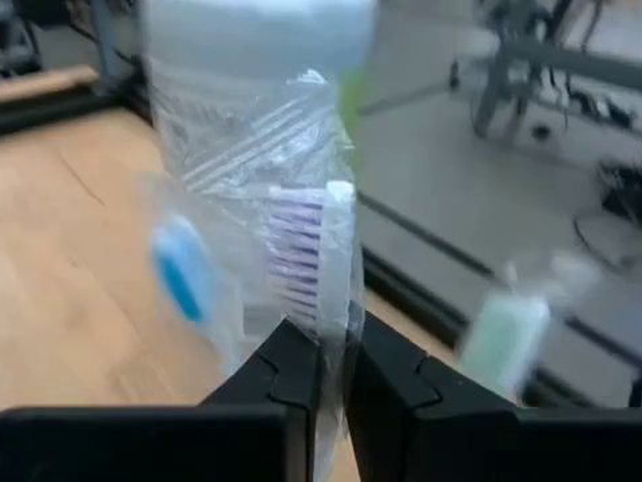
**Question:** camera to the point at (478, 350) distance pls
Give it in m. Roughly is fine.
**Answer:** 0.13

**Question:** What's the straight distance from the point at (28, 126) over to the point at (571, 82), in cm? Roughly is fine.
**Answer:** 264

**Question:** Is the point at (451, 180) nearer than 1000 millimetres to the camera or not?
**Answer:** Nope

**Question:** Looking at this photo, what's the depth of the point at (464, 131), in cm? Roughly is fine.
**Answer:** 258

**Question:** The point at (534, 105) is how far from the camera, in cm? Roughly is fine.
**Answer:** 266

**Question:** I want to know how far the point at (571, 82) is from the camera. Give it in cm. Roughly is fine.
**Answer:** 240

